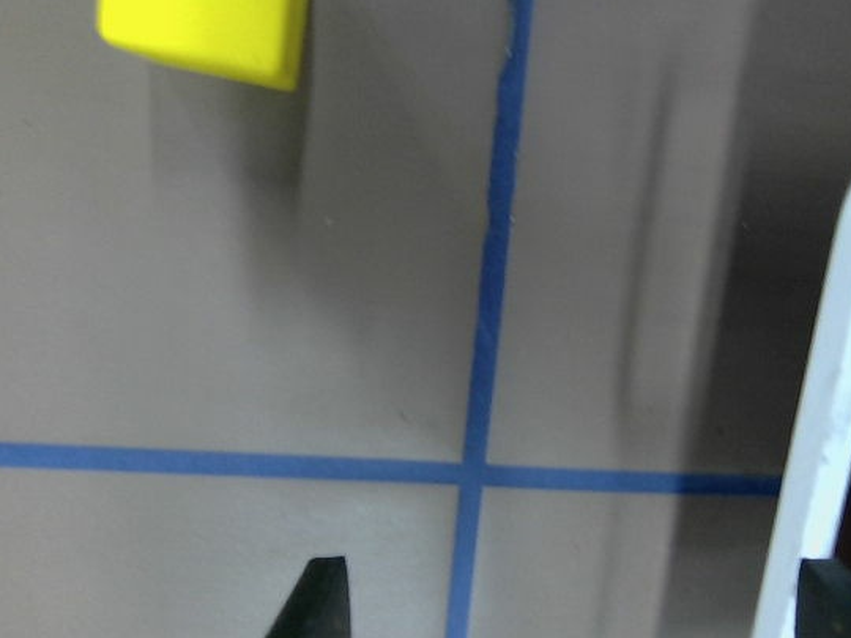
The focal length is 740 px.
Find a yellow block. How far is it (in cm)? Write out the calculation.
Pixel: (227, 19)
Opposite edges: (98, 25), (304, 25)
Size in the image = 304 - 98 = 206 px
Actual size ≈ 5.7 cm
Depth = focal length · actual size / size in the image = 740 · 5.7 / 206 = 20.5 cm
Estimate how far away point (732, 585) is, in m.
0.347
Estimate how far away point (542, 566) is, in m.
0.327
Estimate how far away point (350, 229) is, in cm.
27.6
